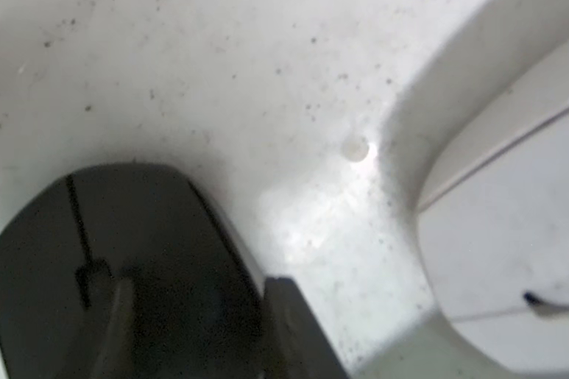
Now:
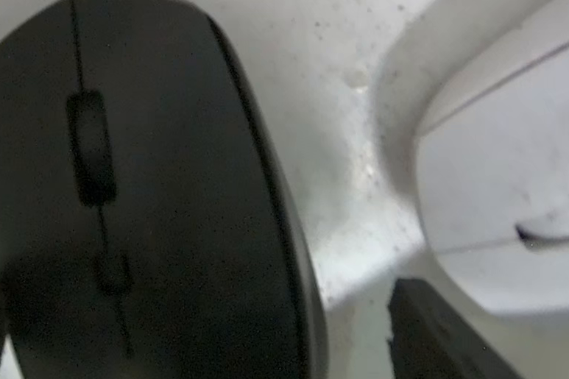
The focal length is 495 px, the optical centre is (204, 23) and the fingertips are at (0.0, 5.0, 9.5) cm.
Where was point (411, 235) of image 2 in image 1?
[429, 296]
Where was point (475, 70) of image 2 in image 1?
[467, 141]
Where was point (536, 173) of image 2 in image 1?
[536, 247]
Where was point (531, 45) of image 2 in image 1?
[516, 121]
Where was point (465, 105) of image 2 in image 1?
[457, 182]
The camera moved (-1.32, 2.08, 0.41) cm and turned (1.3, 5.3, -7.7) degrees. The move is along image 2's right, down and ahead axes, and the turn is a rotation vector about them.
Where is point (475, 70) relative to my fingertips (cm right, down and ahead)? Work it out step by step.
Same point in image 1: (467, 141)
Lens distortion: small
Without the rotation = (467, 141) rotated by (-1.3, -5.3, 7.7) degrees = (395, 178)
Disparity in y = 178 - 70 = 108 px
Pixels from centre = 178 - 23 = 155 px
Depth = (focal length * move down - pixels from centre * move ahead) / disparity = (495 * 2.08 - 155 * 0.41) / 108 = (1029.6 - 63.55) / 108 = 966.05 / 108 = 8.9 cm
Right of the camera = (x - centre x) * depth / focal length = (475 - 204) * 8.9 / 495 = 4.9 cm
Down from the camera = (y - centre y) * depth / focal length = (70 - 23) * 8.9 / 495 = 0.8 cm
From the fingertips = (right, down, depth) - fingertips = (4.9, 0.8, 8.9) - (0.0, 5.0, 9.5) = (4.9, -4.2, -0.6) cm
If I closed now, would that point be between the fingertips? no
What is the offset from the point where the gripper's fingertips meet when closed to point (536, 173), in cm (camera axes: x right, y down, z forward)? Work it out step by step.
Same point in image 1: (536, 247)
Lens distortion: small
Without the rotation = (536, 247) rotated by (-1.3, -5.3, 7.7) degrees = (445, 286)
Disparity in y = 286 - 173 = 113 px
Pixels from centre = 286 - 23 = 263 px
Depth = (focal length * move down - pixels from centre * move ahead) / disparity = (495 * 2.08 - 263 * 0.41) / 113 = (1029.6 - 107.83) / 113 = 921.77 / 113 = 8.2 cm
Right of the camera ≈ 5.5 cm
Down from the camera ≈ 2.3 cm
From the fingertips = (right, down, depth) - fingertips = (5.5, 2.3, 8.2) - (0.0, 5.0, 9.5) = (5.5, -2.7, -1.3) cm
If I closed now, would that point be between the fingertips? no
